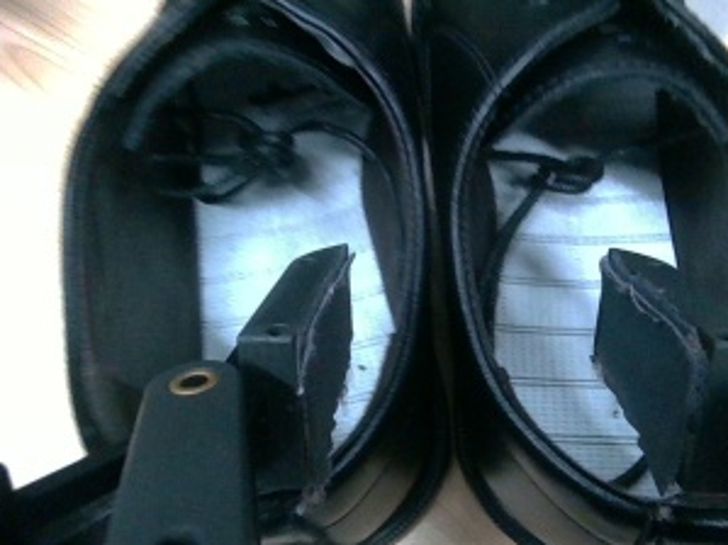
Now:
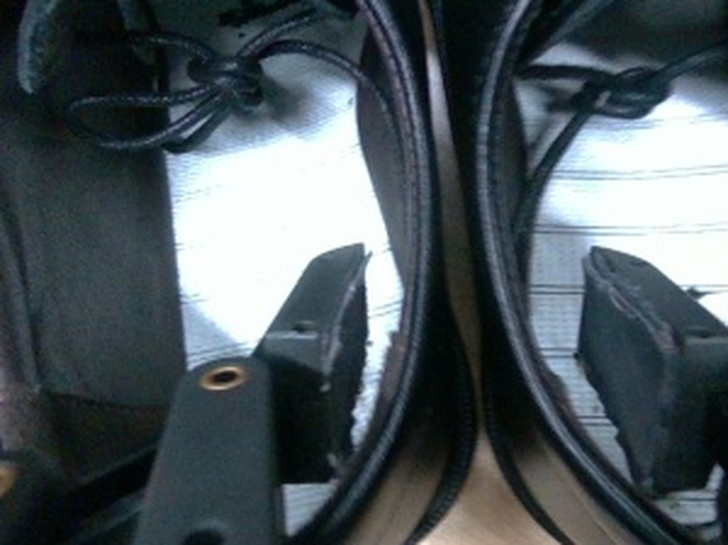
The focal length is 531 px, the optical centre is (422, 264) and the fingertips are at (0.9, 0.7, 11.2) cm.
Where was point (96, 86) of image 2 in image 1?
[159, 147]
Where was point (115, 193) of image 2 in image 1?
[163, 233]
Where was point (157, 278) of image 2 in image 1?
[186, 304]
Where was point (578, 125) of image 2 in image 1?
[534, 197]
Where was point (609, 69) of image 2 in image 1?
[559, 157]
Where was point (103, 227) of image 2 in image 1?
[153, 258]
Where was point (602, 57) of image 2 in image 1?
[553, 147]
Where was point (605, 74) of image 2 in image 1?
[555, 160]
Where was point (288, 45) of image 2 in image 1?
[315, 125]
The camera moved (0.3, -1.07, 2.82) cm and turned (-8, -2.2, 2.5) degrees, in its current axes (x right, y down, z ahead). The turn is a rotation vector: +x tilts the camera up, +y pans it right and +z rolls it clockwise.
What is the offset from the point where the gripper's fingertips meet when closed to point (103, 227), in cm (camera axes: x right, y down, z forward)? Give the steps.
In image 1: (153, 258)
Lens distortion: small
Without the rotation = (153, 258) rotated by (8, 2.2, -2.5) degrees = (174, 195)
Parallax in x = 174 − 103 = 71 px
Pixels from centre = 174 − 422 = -248 px
Depth = (focal length × move right − pixels from centre × move ahead) ÷ parallax = (531 × 0.3 − (-248) × 2.82) ÷ 71 = (159.3 − (-699.36)) ÷ 71 = 858.66 ÷ 71 = 12.1 cm
Right of the camera = (x − centre x) × depth ÷ focal length = (103 − 422) × 12.1 ÷ 531 = -7.3 cm
Down from the camera = (y − centre y) × depth ÷ focal length = (227 − 264) × 12.1 ÷ 531 = -0.8 cm
Offset = (right, down, depth) − fingertips = (-7.3, -0.8, 12.1) − (0.9, 0.7, 11.2) = (-8.2, -1.5, 0.9) cm
Between the fingers? no
